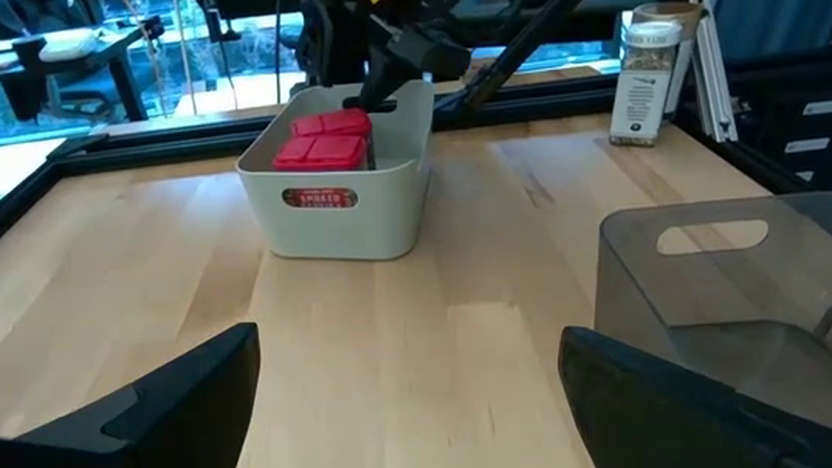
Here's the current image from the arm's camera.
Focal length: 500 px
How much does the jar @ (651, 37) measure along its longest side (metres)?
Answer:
0.109 metres
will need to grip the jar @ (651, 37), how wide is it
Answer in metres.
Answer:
0.042 metres
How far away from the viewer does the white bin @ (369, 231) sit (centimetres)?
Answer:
36.7 centimetres
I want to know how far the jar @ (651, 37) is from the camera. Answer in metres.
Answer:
0.444 metres
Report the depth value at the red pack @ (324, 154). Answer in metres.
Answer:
0.362 metres
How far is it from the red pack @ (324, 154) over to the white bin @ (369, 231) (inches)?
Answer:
2.5 inches
